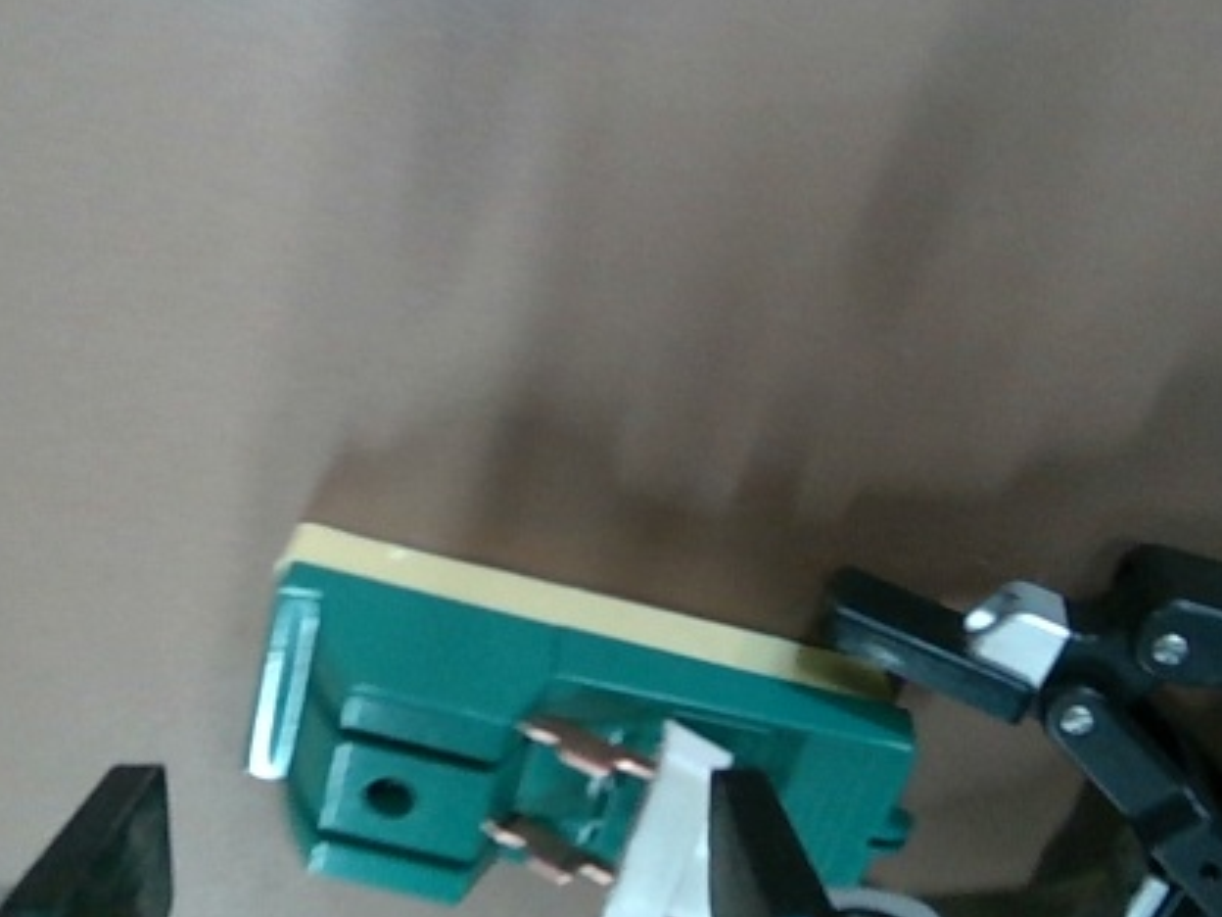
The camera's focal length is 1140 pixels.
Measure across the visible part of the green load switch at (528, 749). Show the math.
Physical size ≈ 12.0 cm
Edges: (263, 685), (899, 840)
Apparent size = √((899 − 263)² + (840 − 685)²) = 655 px
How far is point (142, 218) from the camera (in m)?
0.21
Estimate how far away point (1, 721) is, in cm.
24.4
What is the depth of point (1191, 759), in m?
0.19
